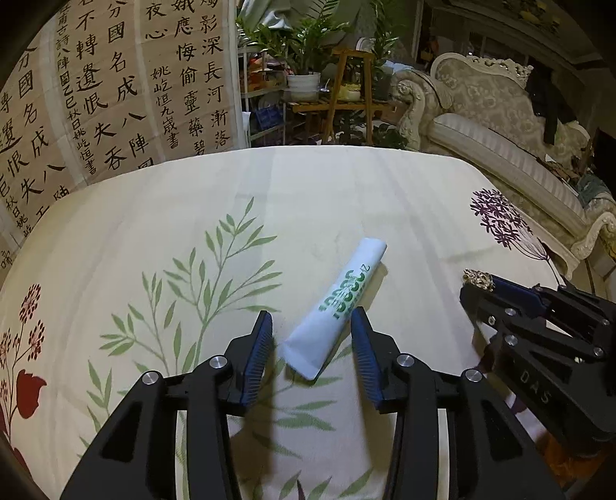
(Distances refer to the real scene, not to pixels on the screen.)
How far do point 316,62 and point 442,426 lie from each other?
1245mm

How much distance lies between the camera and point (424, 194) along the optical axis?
8.57 inches

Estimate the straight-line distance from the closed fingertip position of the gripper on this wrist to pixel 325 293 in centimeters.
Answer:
2.0

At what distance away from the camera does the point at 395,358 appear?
7.8 centimetres

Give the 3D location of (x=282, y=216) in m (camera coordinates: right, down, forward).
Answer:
(-0.023, -0.033, 0.186)

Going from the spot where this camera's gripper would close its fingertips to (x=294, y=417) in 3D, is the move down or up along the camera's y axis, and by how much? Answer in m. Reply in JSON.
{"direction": "down", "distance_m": 0.042}

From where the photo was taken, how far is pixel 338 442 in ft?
0.287

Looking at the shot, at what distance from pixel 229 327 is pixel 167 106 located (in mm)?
775

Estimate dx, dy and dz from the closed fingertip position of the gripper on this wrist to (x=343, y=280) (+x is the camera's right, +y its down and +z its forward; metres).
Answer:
(0.018, -0.022, 0.002)

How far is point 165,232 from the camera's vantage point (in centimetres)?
17.2

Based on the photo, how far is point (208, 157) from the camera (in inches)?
10.13

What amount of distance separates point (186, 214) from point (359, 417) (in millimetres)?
201

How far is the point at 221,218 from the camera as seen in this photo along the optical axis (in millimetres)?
183

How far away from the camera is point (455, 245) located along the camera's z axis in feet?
0.566

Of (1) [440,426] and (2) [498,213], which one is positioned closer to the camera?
(1) [440,426]

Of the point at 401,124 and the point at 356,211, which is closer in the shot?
the point at 356,211

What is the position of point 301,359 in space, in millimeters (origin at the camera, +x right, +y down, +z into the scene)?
(-5, 49, 106)

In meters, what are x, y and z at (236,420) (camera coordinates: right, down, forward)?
(-0.036, 0.080, 0.092)

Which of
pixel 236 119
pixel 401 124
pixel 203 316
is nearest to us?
pixel 203 316

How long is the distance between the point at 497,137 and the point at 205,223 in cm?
165.6

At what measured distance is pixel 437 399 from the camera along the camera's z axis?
0.061m

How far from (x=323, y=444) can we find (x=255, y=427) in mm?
34

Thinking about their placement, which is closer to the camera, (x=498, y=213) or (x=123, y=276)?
(x=123, y=276)

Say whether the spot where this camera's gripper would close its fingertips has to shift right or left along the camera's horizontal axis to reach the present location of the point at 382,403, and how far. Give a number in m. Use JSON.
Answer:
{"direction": "right", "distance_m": 0.023}

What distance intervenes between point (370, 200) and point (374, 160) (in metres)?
0.087

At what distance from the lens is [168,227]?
0.176 meters

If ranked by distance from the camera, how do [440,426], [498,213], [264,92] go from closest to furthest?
[440,426] → [498,213] → [264,92]
